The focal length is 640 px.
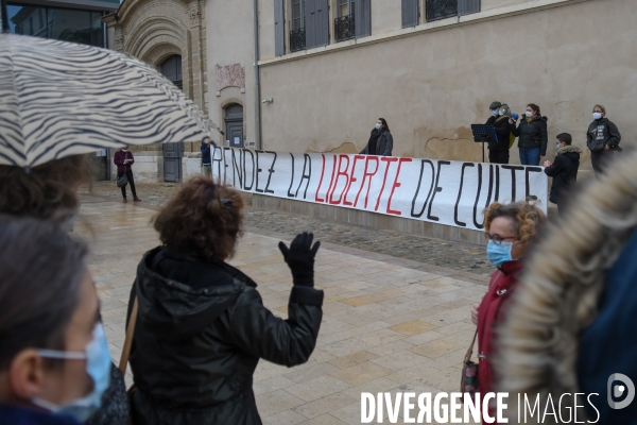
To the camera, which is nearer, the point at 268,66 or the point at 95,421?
the point at 95,421

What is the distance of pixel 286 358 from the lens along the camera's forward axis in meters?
2.22

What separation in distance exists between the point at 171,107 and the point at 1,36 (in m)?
0.65

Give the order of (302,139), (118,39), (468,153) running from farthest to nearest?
(118,39)
(302,139)
(468,153)

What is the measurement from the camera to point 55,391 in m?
1.06

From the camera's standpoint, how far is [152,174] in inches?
1025

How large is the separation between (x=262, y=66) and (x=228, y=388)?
19.0 metres

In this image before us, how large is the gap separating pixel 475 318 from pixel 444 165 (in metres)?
7.52

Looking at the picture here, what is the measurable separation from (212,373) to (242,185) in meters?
13.3

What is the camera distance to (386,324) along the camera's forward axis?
5.93 meters

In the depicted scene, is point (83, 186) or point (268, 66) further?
point (268, 66)

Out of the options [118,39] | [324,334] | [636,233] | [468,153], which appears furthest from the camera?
[118,39]

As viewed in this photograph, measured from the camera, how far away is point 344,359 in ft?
16.7

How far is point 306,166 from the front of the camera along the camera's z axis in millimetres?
13312

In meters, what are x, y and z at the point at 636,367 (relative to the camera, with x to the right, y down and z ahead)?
(0.40, 0.19, 0.79)

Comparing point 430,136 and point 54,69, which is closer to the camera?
point 54,69

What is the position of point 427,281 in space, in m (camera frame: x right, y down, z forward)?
(1.31, 0.82, 7.63)

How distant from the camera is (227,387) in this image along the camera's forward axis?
7.39 ft

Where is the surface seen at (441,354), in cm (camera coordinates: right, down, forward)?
(99, 115, 515)

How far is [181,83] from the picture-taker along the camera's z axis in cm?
2483

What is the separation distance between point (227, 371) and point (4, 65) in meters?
1.24

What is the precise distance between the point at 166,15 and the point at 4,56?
2365 centimetres

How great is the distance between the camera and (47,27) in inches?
1036
